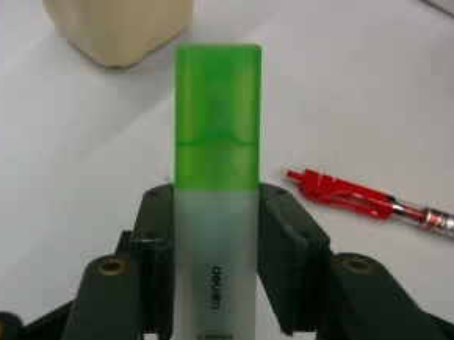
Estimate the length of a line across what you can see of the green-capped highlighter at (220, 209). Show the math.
Physical size ≈ 2.1 cm
Opposite edges: (174, 209), (257, 210)
Apparent size = √((257 − 174)² + (210 − 209)²) = 83 px
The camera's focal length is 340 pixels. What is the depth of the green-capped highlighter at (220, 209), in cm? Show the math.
Depth = focal length × physical size ÷ apparent size = 340 × 2.1 ÷ 83 = 8.6 cm
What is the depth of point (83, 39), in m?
0.22
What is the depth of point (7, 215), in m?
0.19
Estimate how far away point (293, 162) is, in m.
0.20
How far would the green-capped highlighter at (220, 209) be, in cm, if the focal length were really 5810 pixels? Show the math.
Depth = focal length × physical size ÷ apparent size = 5810 × 2.1 ÷ 83 = 147.0 cm
